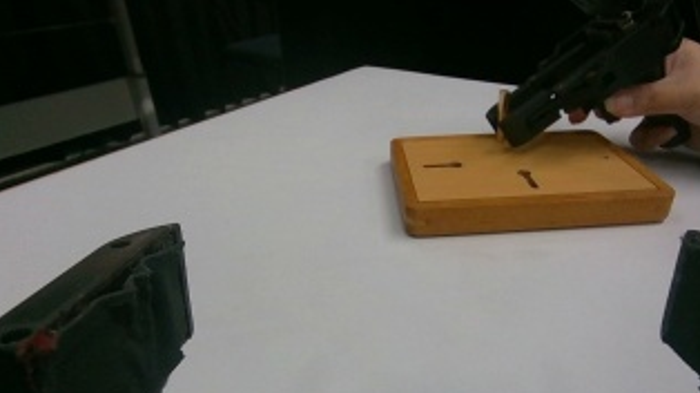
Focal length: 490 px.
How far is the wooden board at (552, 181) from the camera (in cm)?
32.4
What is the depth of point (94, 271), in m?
0.069
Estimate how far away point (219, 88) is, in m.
2.491
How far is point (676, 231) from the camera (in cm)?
30.3
